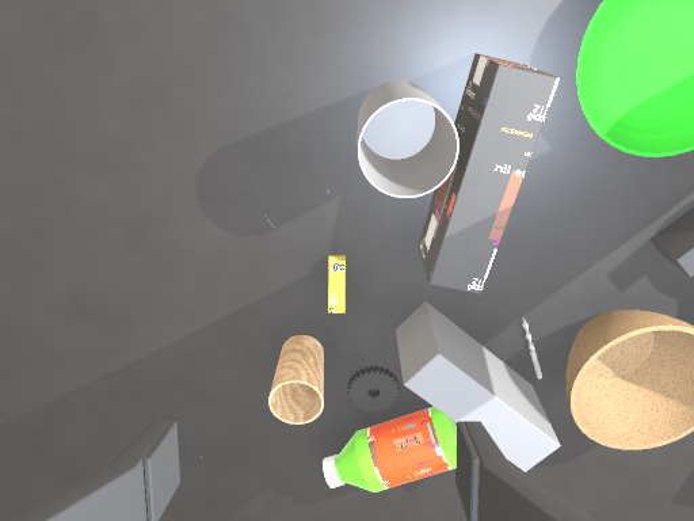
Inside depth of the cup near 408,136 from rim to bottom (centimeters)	9
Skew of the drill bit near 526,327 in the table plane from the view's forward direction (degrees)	21
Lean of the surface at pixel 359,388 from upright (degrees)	90
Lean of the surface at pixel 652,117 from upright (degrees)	63
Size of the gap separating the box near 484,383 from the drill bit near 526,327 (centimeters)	1
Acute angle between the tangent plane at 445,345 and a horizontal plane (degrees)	90
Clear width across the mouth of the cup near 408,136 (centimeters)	6
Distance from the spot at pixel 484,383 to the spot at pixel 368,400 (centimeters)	14
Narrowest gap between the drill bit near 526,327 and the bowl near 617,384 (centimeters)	3
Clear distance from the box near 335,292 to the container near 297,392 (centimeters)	4
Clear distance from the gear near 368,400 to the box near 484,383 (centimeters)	4
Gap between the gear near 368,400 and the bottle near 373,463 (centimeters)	1
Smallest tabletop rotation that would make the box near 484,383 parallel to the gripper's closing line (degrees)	41
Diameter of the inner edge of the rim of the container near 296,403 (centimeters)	4
